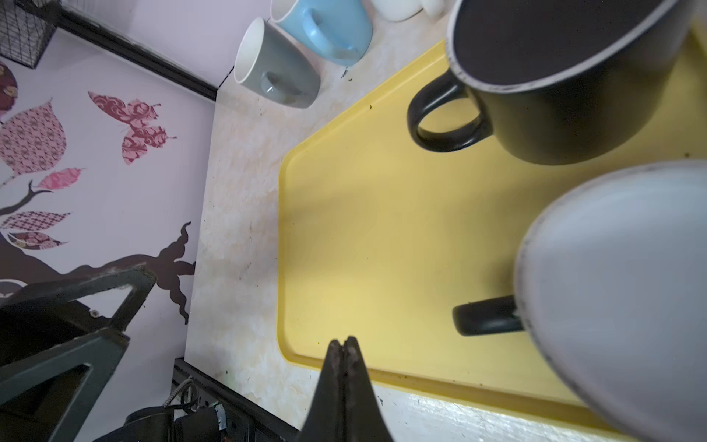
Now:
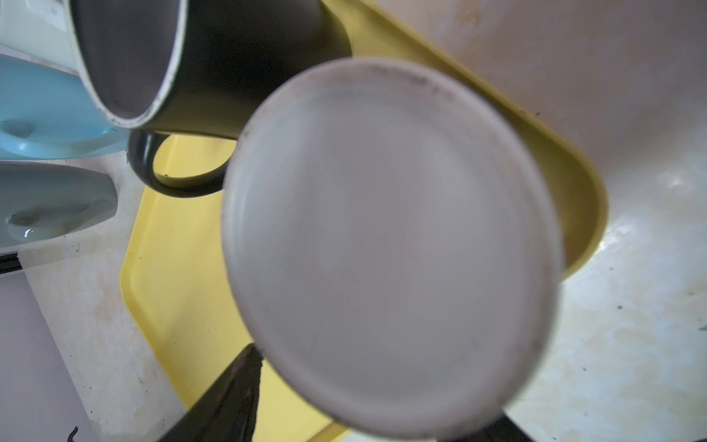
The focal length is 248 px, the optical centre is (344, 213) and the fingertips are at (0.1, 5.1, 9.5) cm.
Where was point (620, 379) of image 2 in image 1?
out of view
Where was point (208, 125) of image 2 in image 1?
[503, 114]
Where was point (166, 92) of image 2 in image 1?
[539, 86]
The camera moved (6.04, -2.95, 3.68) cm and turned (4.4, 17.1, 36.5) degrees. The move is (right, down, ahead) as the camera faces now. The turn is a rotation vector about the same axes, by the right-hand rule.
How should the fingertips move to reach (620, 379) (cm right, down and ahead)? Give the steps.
In image 1: out of view, so can't triangulate
Depth ≈ 11.1 cm
Right of the camera ≈ 12.4 cm
Down from the camera ≈ 7.0 cm
Offset = (right, down, depth) - fingertips = (12.4, 7.0, 11.1) - (0.1, 5.1, 9.5) = (12.3, 1.9, 1.6) cm
Would the fingertips close on that exact spot? no
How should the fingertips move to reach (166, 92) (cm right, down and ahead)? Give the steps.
In image 1: (539, 86)
Lens distortion: small
Corrected for the turn = (539, 86) rotated by (-4.4, -17.1, -36.5) degrees = (353, 65)
Disparity in x = 353 - 166 = 187 px
Pixels from centre = 353 - 344 = 9 px
Depth = (focal length × move right - pixels from centre × move ahead) / disparity = (248 × 6.04 - 9 × 3.68) / 187 = (1497.92 - 33.12) / 187 = 1464.8 / 187 = 7.8 cm
Right of the camera ≈ -5.7 cm
Down from the camera ≈ -3.6 cm
Offset = (right, down, depth) - fingertips = (-5.7, -3.6, 7.8) - (0.1, 5.1, 9.5) = (-5.8, -8.7, -1.7) cm
Would the fingertips close on that exact spot? no
